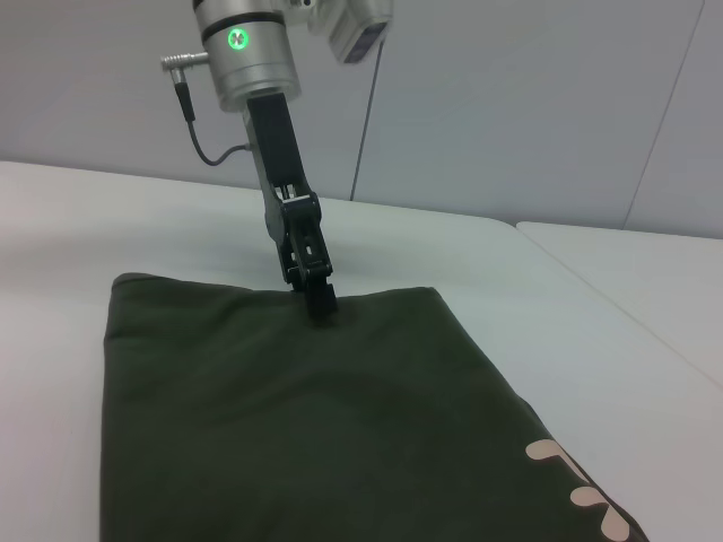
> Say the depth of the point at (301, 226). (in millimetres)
497
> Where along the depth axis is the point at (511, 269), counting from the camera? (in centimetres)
71.3
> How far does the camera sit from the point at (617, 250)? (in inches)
33.4
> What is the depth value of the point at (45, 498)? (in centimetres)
30.9
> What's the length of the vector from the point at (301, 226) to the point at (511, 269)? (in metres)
0.294
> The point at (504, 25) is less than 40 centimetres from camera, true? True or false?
False.
